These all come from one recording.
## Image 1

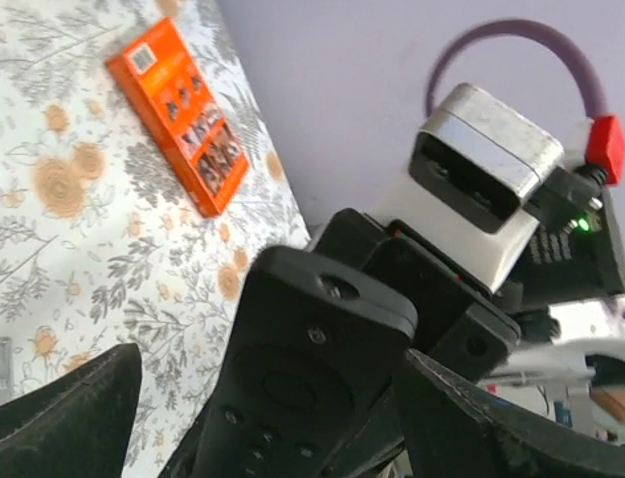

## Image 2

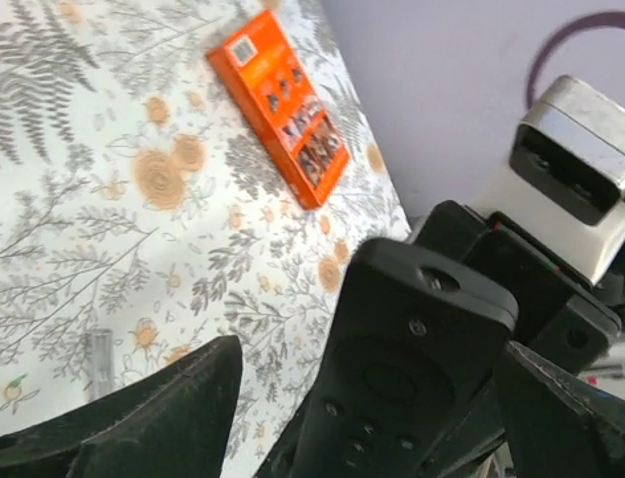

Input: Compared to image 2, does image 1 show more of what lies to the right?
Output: yes
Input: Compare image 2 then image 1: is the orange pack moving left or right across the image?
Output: left
